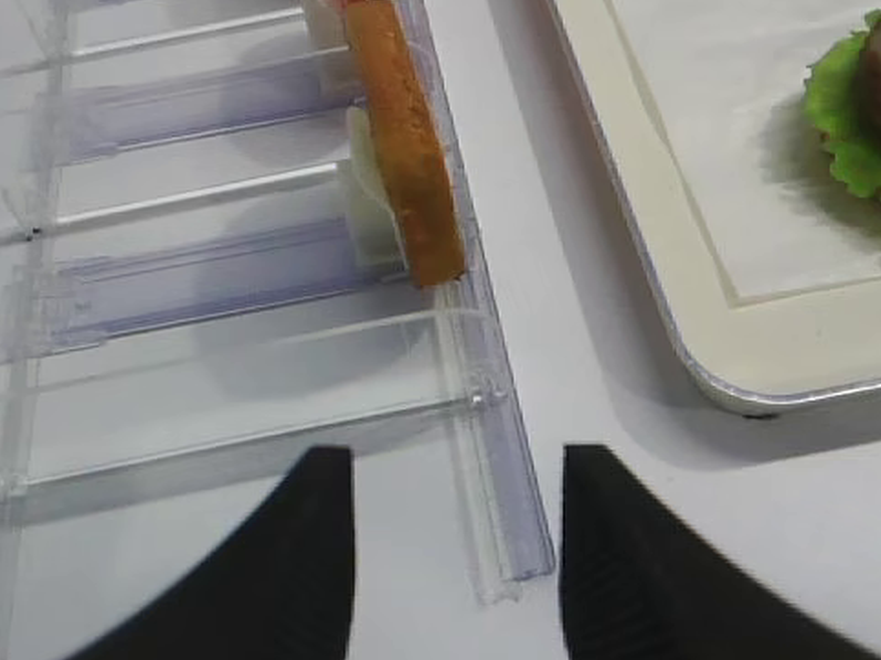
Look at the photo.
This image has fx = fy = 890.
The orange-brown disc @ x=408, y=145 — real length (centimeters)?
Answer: 9.5 centimeters
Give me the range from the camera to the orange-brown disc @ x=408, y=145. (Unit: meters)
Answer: 0.263 meters
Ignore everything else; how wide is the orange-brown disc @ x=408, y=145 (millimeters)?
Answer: 20 millimeters
